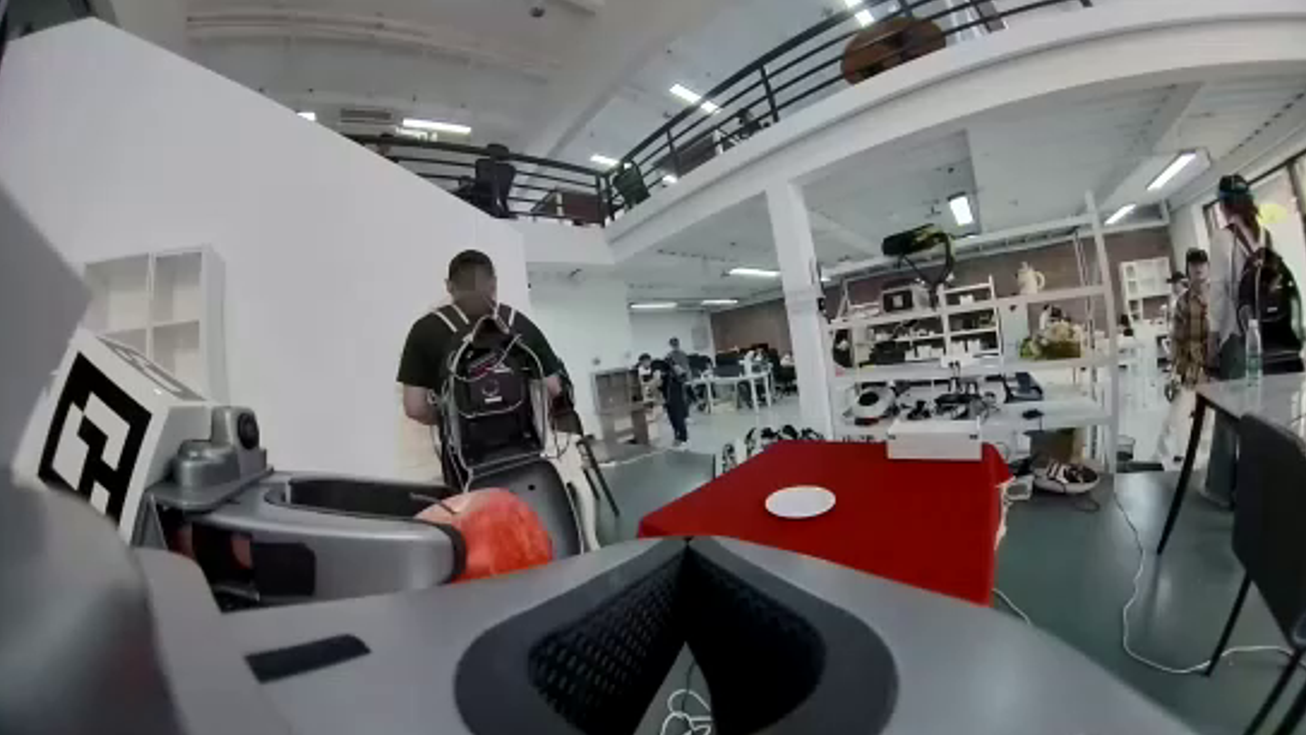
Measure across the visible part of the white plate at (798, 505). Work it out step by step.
Real size ≈ 15.7 cm
Opposite edges: (764, 503), (834, 503)
Size in pixels = 834 − 764 = 70 px
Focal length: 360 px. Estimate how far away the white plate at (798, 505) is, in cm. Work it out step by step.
Distance from the camera = focal length × real size ÷ size in pixels = 360 × 15.7 ÷ 70 = 80.7 cm
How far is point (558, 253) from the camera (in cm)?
379.0
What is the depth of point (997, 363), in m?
1.979
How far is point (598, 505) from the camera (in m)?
2.813
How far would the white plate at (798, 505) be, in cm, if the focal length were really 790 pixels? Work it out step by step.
Distance from the camera = focal length × real size ÷ size in pixels = 790 × 15.7 ÷ 70 = 177.2 cm
